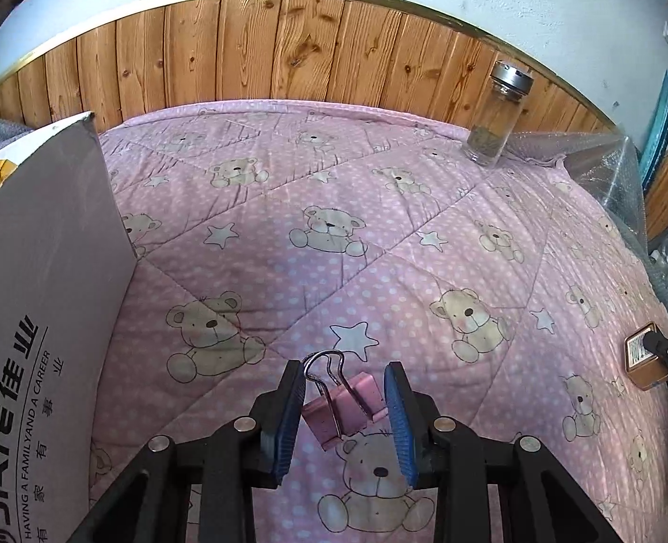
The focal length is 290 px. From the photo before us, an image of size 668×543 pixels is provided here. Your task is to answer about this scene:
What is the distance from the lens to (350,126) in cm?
41.7

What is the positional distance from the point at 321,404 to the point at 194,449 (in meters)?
0.056

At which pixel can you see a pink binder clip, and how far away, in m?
[349, 409], 0.109 m

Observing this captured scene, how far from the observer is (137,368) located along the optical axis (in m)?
0.137

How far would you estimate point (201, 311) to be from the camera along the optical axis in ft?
0.563

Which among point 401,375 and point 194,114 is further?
point 194,114

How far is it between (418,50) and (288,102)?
0.767 ft

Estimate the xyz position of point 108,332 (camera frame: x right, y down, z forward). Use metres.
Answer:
(-0.142, 0.035, 0.140)

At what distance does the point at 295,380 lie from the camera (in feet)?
0.323

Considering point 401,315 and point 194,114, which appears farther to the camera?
point 194,114

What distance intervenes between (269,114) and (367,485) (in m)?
0.478

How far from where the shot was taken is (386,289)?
20.5cm

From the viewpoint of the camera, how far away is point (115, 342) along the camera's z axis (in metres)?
0.144

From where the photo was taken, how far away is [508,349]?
188 mm

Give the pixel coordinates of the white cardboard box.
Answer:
[36, 352]

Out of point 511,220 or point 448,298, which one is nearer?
point 448,298

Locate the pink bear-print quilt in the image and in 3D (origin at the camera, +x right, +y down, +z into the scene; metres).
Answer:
(344, 186), at (0.010, -0.086, 0.289)

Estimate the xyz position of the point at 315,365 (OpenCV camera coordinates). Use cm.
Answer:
(-1.1, 5.3, 15.9)

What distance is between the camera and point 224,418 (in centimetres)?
13.1
